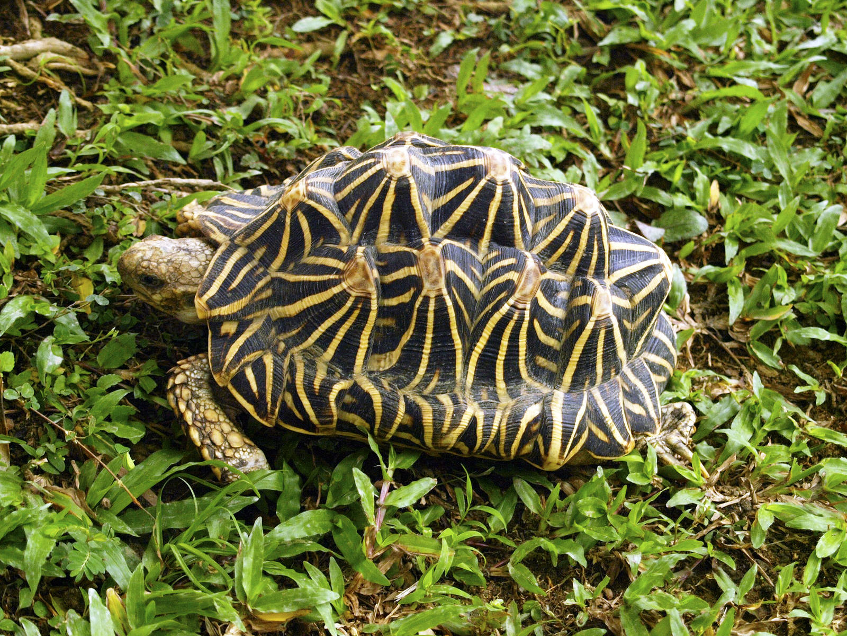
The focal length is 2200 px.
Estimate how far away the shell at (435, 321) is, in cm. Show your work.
Opposite edges: (201, 281), (675, 351)
True span ≈ 24.6 cm
Apparent span = √((675 − 201)² + (351 − 281)²) = 479 px
Depth = focal length × true span / apparent span = 2200 × 24.6 / 479 = 113.0 cm
